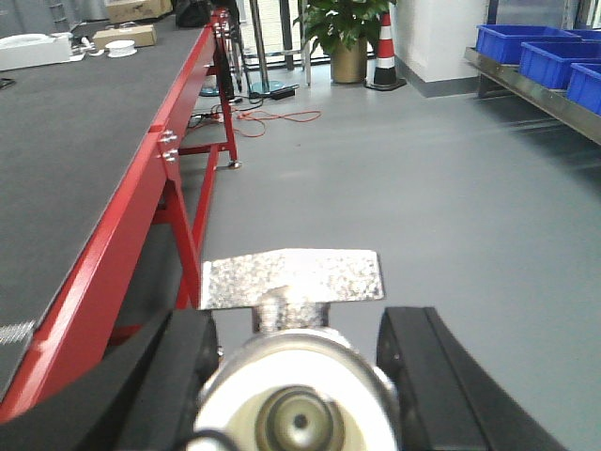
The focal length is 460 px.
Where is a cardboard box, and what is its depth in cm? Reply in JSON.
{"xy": [143, 35], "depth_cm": 185.4}
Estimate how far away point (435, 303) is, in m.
1.581
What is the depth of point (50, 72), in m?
1.705
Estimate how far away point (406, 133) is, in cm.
276.3
